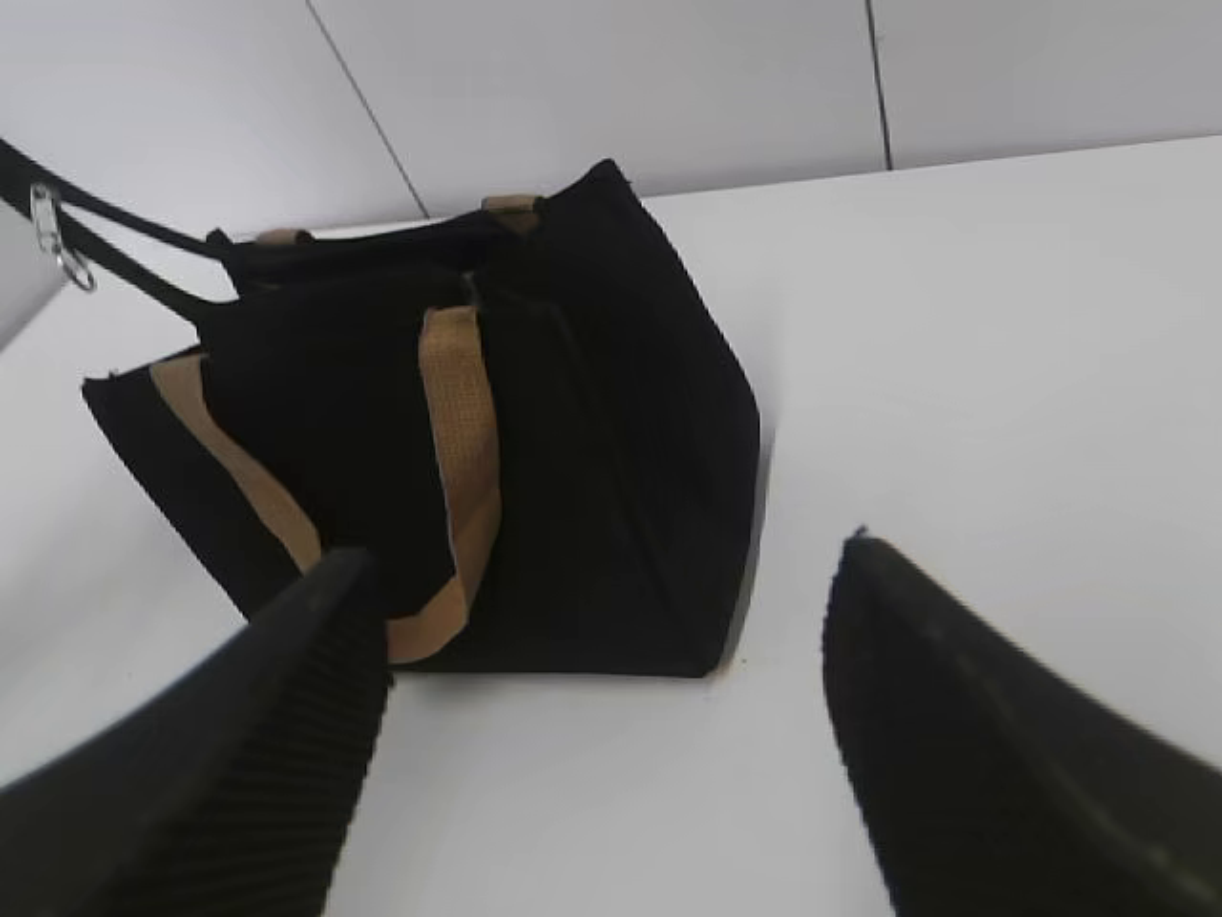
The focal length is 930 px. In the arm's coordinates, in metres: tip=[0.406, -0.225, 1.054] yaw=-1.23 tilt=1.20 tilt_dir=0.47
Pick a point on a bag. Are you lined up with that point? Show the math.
Bag: at (499, 400)
Going straight down, the gripper lands: below the image
Offset right in the image ≈ -0.081 m
Offset up in the image ≈ 0.189 m
Image right, in the arm's axes = (cos(yaw), sin(yaw)) = (cos(-1.23), sin(-1.23)) = (0.334, -0.942)
Image up, in the arm's axes = (-sin(yaw), cos(yaw)) = (0.942, 0.334)
Move = offset right * image right + offset up * image up = -0.081 * (0.334, -0.942) + 0.189 * (0.942, 0.334) = (0.151, 0.139) m
Target = tip + move = (0.406, -0.225) + (0.151, 0.139) = (0.557, -0.086) m
Length of the move = sqrt(0.151^2 + 0.139^2) = 0.205 m
Lined up (within 0.02 m)? 0.205 >= 0.02, so no
